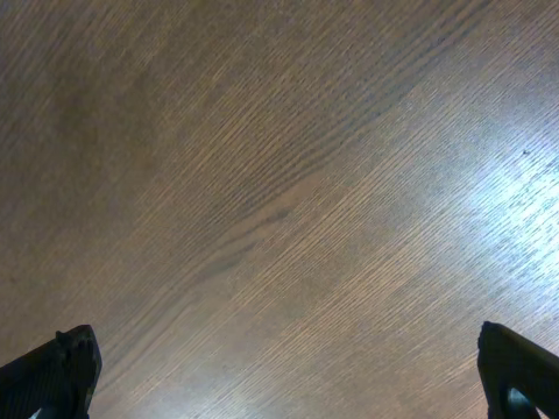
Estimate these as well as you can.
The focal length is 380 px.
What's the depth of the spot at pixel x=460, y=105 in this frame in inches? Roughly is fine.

Roughly 9 inches

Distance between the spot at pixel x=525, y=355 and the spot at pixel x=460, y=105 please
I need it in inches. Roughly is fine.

Roughly 8 inches

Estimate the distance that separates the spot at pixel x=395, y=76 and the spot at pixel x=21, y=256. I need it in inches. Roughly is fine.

Roughly 12 inches

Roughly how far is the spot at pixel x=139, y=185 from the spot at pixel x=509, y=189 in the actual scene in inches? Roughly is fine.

Roughly 10 inches

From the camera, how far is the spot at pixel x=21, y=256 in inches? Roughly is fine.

Roughly 11 inches

